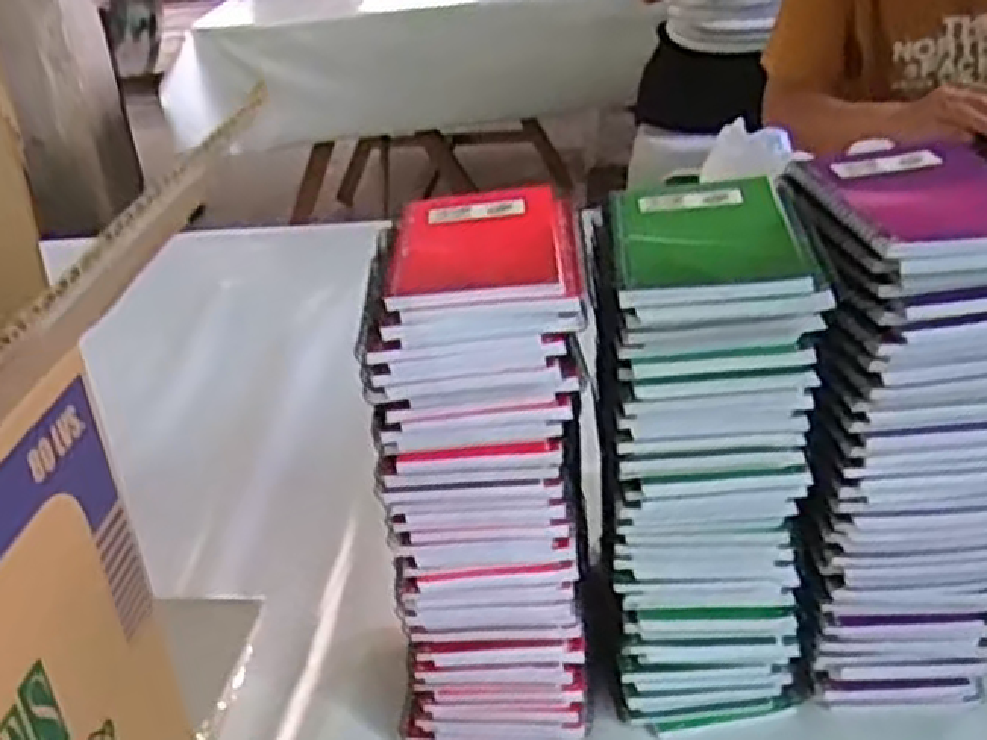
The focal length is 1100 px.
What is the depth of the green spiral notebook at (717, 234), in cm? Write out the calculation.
Endpoints: (612, 259), (808, 240)
Actual span ≈ 9.3 cm
Span in the image = sqrt((808 - 612)^2 + (259 - 240)^2) = 197 px
Distance from the camera = focal length * actual span / span in the image = 1100 * 9.3 / 197 = 51.9 cm
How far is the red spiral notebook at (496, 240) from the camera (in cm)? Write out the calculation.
Endpoints: (388, 257), (577, 242)
Actual span ≈ 9.2 cm
Span in the image = sqrt((577 - 388)^2 + (257 - 242)^2) = 190 px
Distance from the camera = focal length * actual span / span in the image = 1100 * 9.2 / 190 = 53.3 cm
